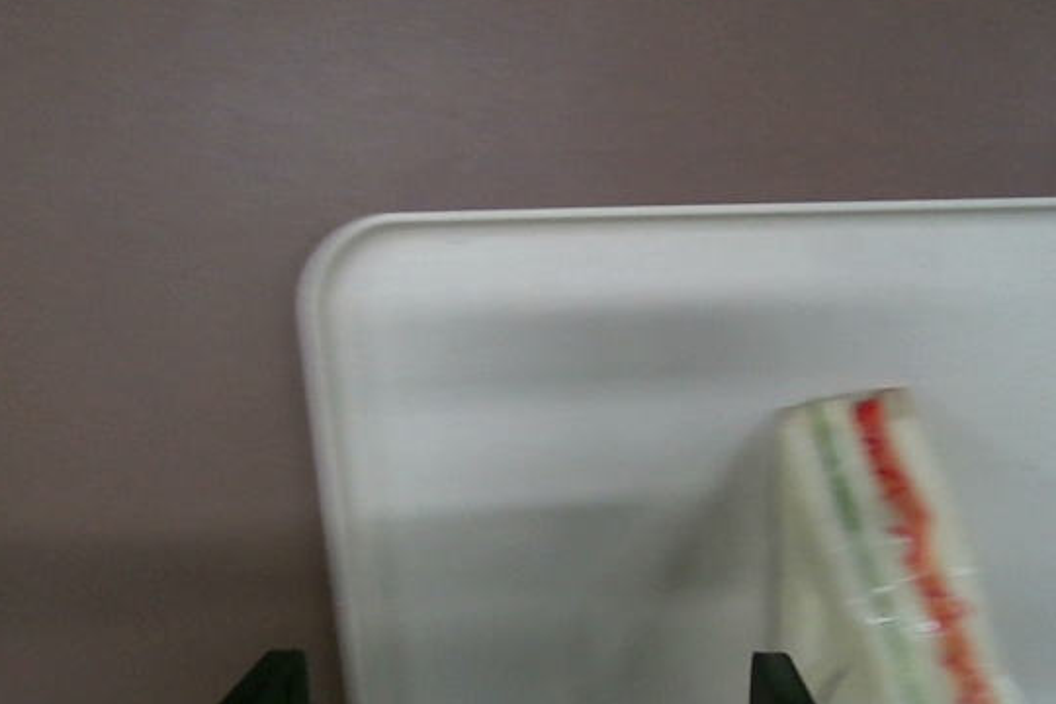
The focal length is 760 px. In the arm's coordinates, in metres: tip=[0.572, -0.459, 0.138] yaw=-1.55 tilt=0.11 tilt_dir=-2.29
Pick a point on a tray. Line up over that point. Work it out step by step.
Tray: at (544, 388)
Spot straight below the gripper: (530, 473)
Error right in the image ≈ 0.006 m
Error up in the image ≈ 0.033 m
Image right, in the arm's axes = (cos(yaw), sin(yaw)) = (cos(-1.55), sin(-1.55)) = (0.021, -1.000)
Image up, in the arm's axes = (-sin(yaw), cos(yaw)) = (1.000, 0.021)
Move = error right × image right + error up × image up = 0.006 × (0.021, -1.000) + 0.033 × (1.000, 0.021) = (0.033, -0.005) m
Goal = tip + move = (0.572, -0.459) + (0.033, -0.005) = (0.605, -0.464) m
Distance to move = √(0.033² + (-0.005)²) = 0.033 m
Lined up to begin with (within 0.02 m)? 0.033 ≥ 0.02, so no
